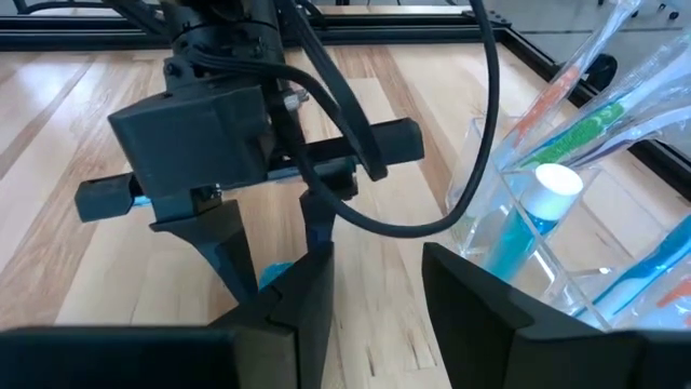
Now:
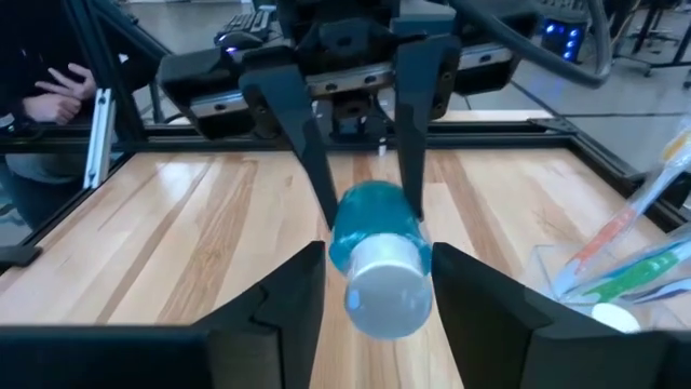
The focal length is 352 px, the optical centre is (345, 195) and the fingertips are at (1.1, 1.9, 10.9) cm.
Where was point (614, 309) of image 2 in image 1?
[557, 167]
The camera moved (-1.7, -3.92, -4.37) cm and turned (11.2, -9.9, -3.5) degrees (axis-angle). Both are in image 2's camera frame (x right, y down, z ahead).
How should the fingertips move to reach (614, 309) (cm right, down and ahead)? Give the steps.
Match in image 1: (557, 167)
Lens distortion: small
Without the rotation = (557, 167) rotated by (-11.2, 9.9, 3.5) degrees = (652, 254)
Shift in y = 254 - 309 = -55 px
Pixels from centre = 254 - 195 = 59 px
Depth = (focal length × move down - pixels from centre × move ahead) / shift = (352 × (-3.92) - 59 × (-4.37)) / (-55) = (-1379.84 - (-257.83)) / (-55) = -1122.01 / (-55) = 20.4 cm
Right of the camera ≈ 15.8 cm
Down from the camera ≈ 6.7 cm
From the fingertips = (right, down, depth) - fingertips = (15.8, 6.7, 20.4) - (1.1, 1.9, 10.9) = (14.7, 4.8, 9.5) cm
Is that point where the fingertips would close? no
